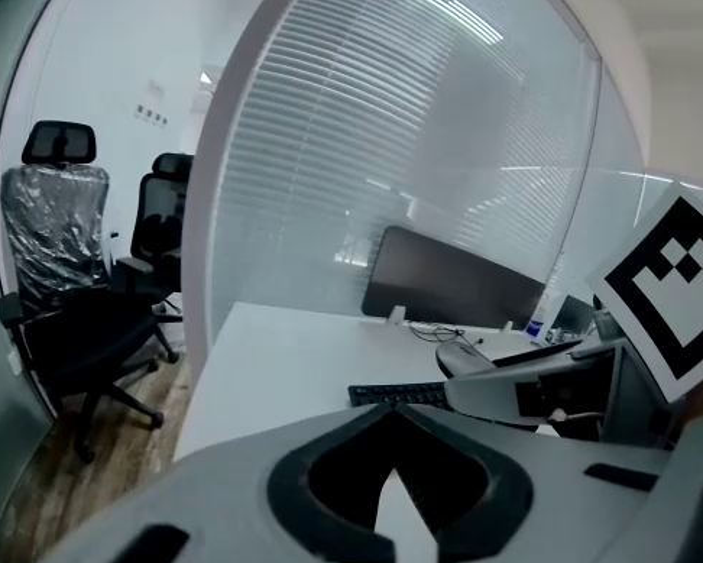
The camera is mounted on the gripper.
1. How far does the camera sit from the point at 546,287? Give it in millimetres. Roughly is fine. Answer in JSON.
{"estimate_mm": 738}
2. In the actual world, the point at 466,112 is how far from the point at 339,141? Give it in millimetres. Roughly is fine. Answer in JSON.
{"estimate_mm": 372}
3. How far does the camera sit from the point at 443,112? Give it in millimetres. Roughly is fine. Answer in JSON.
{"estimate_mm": 466}
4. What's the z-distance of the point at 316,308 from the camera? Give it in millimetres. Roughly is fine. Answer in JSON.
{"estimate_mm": 557}
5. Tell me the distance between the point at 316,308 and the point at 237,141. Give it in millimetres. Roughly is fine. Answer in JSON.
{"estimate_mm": 424}
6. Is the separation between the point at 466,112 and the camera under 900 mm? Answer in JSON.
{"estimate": true}
